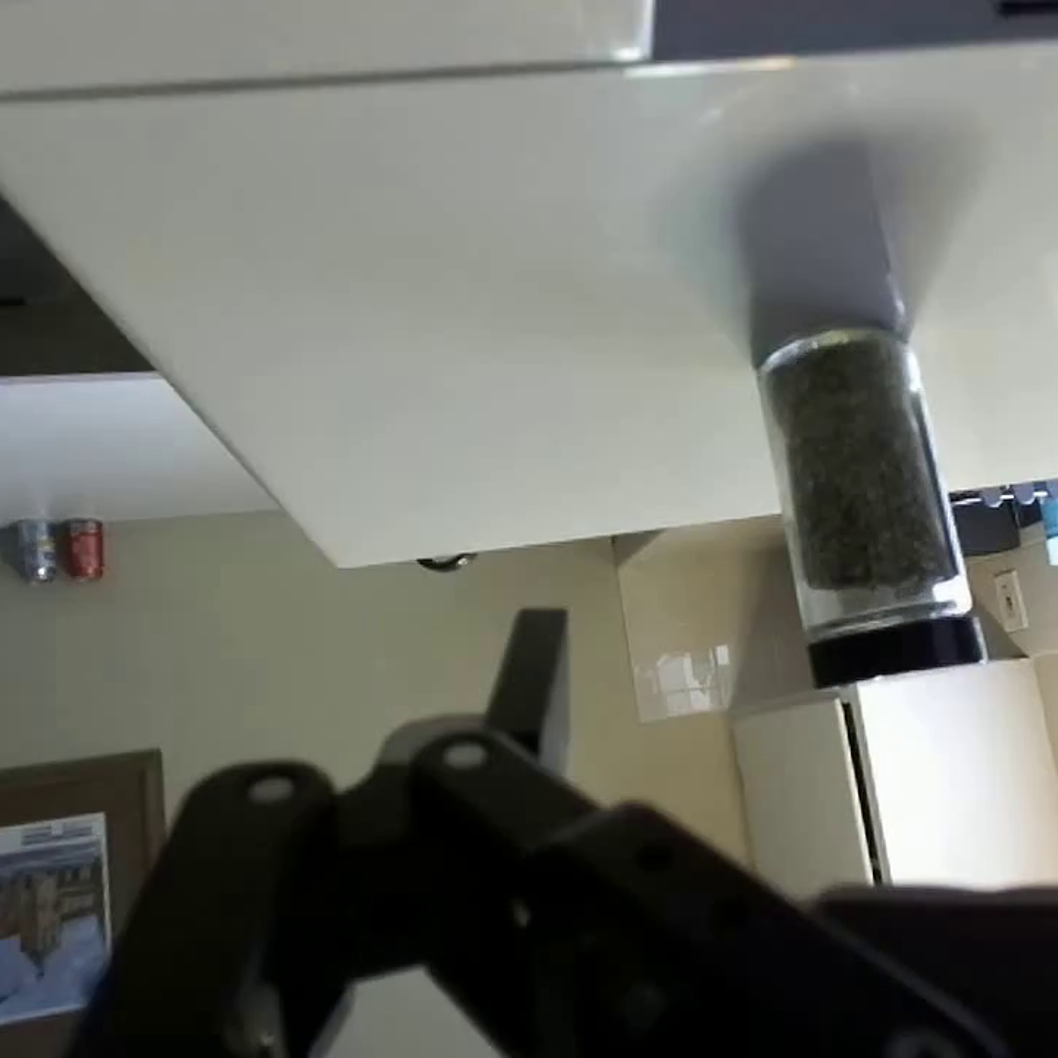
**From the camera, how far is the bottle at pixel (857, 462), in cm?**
26.6 cm.

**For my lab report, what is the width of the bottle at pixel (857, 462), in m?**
About 0.041 m, judging by the image.

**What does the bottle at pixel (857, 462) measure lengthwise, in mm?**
Maybe 88 mm.

